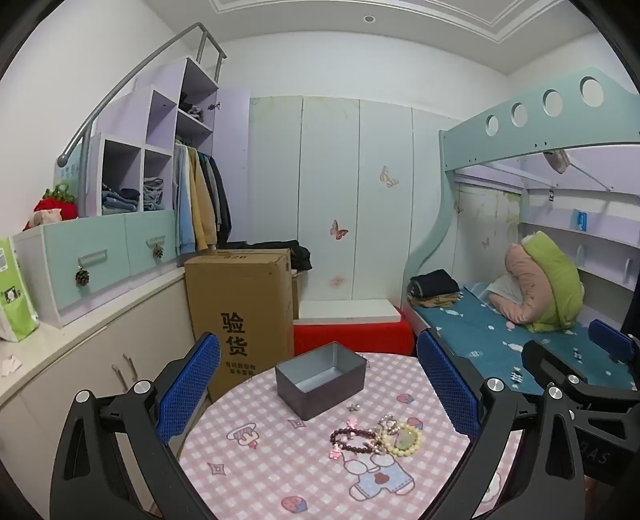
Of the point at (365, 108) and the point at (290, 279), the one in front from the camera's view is the point at (290, 279).
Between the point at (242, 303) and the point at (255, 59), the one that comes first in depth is the point at (242, 303).
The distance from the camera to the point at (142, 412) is 5 cm.
